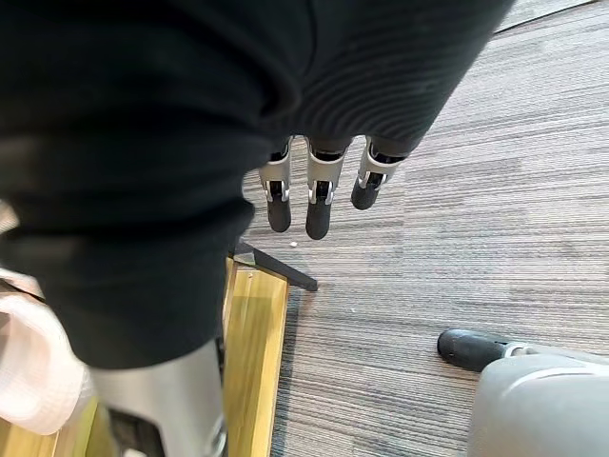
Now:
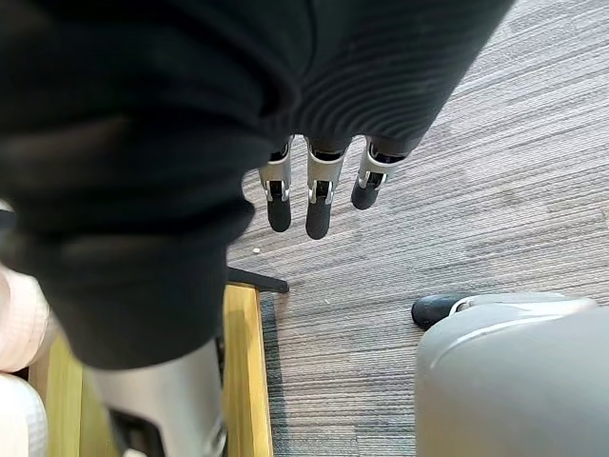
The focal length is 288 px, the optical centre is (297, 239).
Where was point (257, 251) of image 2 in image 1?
[294, 245]
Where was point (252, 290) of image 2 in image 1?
[283, 282]
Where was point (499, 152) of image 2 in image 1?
[567, 200]
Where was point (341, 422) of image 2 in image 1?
[341, 429]
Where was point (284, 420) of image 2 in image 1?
[286, 413]
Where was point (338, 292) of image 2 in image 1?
[365, 303]
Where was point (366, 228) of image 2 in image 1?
[409, 246]
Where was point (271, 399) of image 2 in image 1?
[278, 389]
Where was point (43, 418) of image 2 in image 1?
hidden
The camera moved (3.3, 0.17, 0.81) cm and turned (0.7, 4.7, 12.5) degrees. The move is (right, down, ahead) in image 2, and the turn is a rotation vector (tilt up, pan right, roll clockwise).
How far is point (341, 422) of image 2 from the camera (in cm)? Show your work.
In image 1: (341, 429)
Lens distortion: small
Without the rotation = (341, 429) rotated by (-0.7, -4.7, -12.5) degrees = (358, 420)
Shift in x = 358 - 341 = 17 px
Pixels from centre = 358 - 297 = 61 px
Depth = (focal length * move right - pixels from centre * move ahead) / shift = (288 * 3.3 - 61 * 0.81) / 17 = (950.4 - 49.41) / 17 = 900.99 / 17 = 53.0 cm
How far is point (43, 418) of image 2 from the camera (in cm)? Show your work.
In image 1: hidden, so can't triangulate
Estimated depth ≈ 20.3 cm
